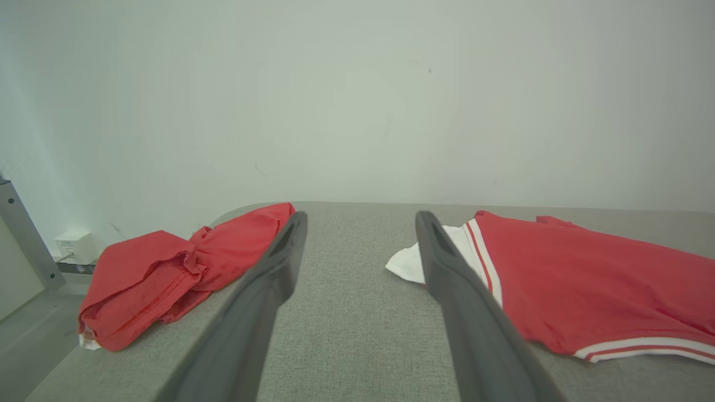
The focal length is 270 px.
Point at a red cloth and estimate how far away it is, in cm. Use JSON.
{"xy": [160, 271], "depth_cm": 26.5}
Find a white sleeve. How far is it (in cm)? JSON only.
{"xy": [405, 261], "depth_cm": 32.3}
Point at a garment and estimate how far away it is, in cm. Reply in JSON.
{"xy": [604, 295], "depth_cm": 25.9}
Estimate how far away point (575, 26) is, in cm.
51.9
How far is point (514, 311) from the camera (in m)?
0.260
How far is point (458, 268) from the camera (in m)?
0.079
